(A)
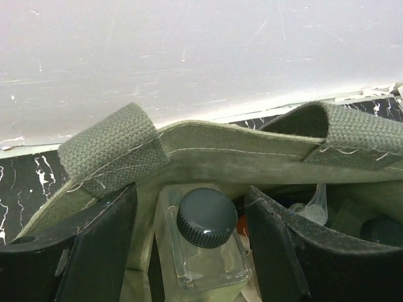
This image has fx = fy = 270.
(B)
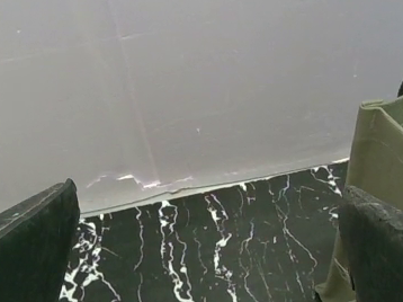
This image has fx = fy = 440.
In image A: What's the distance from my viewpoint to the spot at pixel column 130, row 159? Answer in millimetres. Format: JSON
{"estimate_mm": 119}
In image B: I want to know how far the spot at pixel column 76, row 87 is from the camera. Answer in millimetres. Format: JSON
{"estimate_mm": 463}
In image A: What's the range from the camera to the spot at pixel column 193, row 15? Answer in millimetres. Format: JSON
{"estimate_mm": 267}
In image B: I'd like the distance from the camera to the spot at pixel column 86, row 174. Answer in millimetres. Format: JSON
{"estimate_mm": 559}
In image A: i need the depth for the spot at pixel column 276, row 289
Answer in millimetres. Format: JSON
{"estimate_mm": 91}
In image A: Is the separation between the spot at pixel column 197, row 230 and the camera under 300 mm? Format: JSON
{"estimate": true}
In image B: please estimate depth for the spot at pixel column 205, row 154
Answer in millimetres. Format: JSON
{"estimate_mm": 564}
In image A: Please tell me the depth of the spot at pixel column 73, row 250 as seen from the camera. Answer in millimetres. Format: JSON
{"estimate_mm": 71}
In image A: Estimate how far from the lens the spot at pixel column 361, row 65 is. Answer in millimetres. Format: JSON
{"estimate_mm": 472}
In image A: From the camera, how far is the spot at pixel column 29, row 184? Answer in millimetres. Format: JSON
{"estimate_mm": 339}
